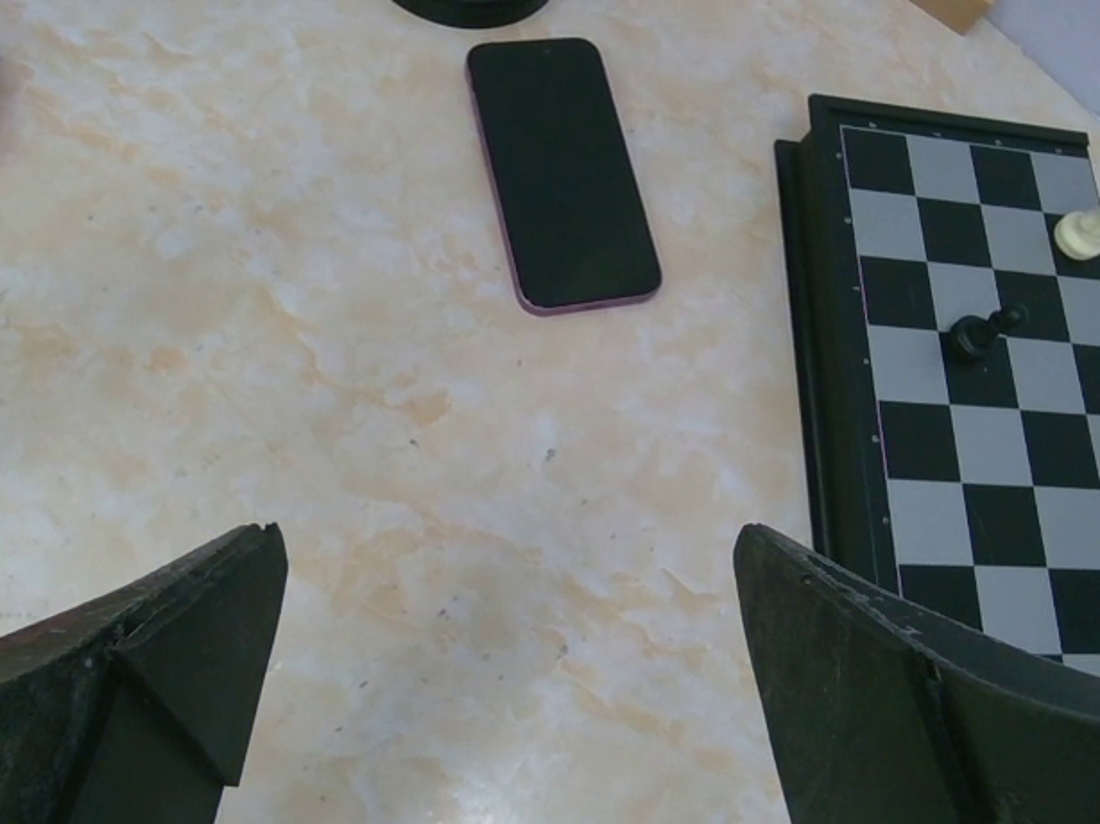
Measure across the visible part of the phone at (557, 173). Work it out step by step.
Real size ≈ 7.2 cm
Endpoints: (493, 188), (629, 157)
Size in pixels = √((629 - 493)² + (188 - 157)²) = 139 px
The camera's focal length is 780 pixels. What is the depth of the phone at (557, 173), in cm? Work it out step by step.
Distance = focal length · real size / size in pixels = 780 · 7.2 / 139 = 40.4 cm
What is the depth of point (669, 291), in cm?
37.8
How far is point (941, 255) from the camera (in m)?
0.366
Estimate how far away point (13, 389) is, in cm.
31.2
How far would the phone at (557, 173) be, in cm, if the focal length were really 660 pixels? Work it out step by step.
Distance = focal length · real size / size in pixels = 660 · 7.2 / 139 = 34.2 cm
